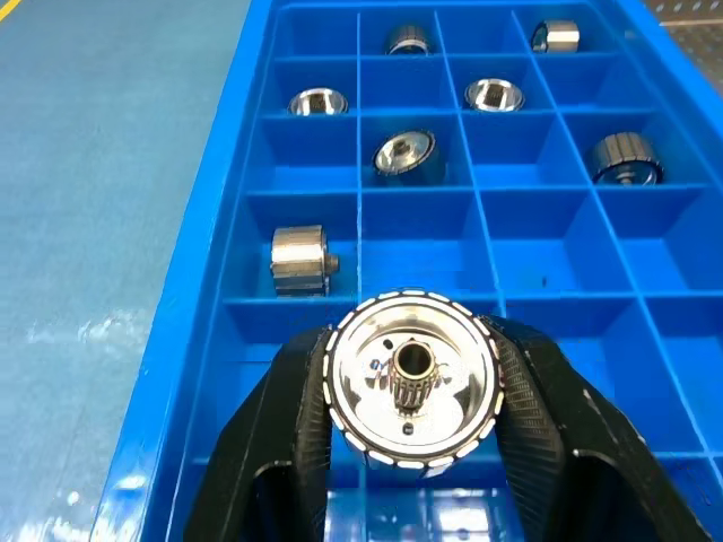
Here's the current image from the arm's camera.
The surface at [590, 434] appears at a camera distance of 2.5 in.
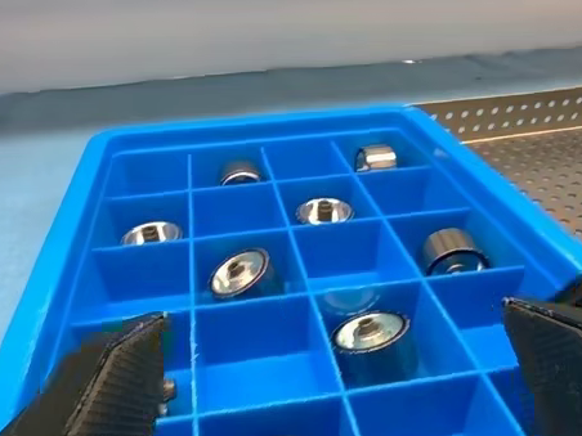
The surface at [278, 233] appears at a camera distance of 10.5 in.
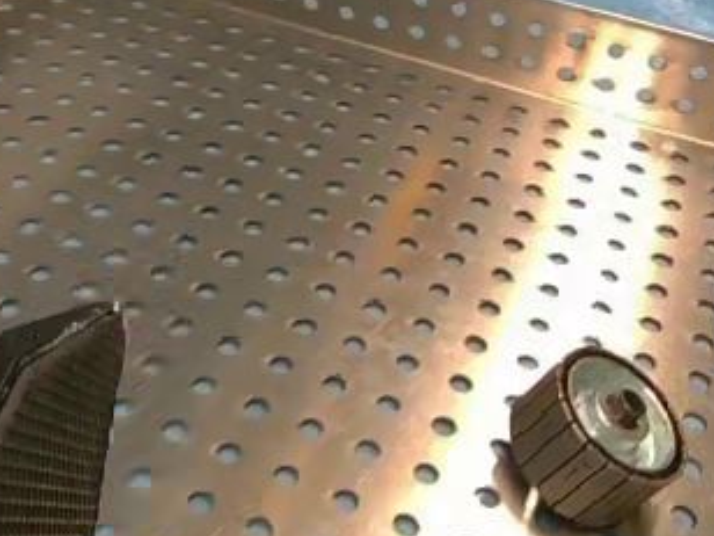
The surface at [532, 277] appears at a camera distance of 10.8 in.
